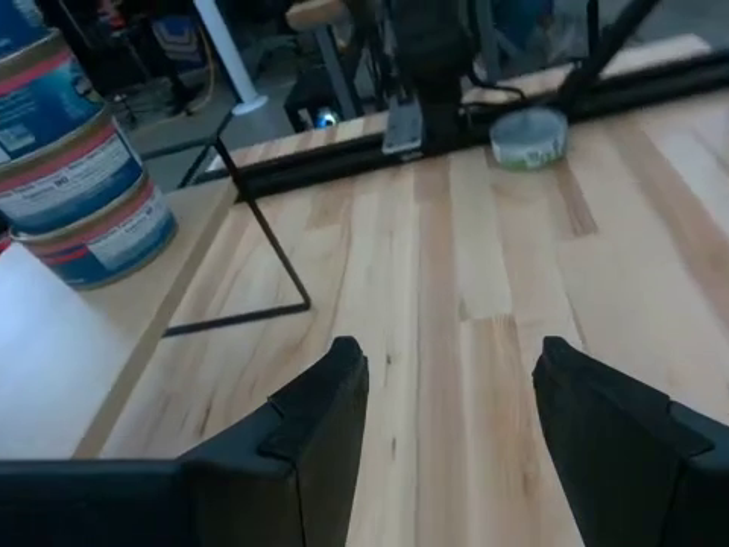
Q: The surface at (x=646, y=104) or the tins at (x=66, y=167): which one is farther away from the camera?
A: the surface at (x=646, y=104)
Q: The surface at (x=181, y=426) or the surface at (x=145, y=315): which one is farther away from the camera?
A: the surface at (x=181, y=426)
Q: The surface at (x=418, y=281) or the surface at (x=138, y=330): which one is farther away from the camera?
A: the surface at (x=418, y=281)
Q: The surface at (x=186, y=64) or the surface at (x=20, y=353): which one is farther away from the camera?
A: the surface at (x=186, y=64)
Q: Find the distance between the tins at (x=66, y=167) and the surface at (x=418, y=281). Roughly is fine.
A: 281mm
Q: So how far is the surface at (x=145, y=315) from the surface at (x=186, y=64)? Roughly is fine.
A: 4241mm
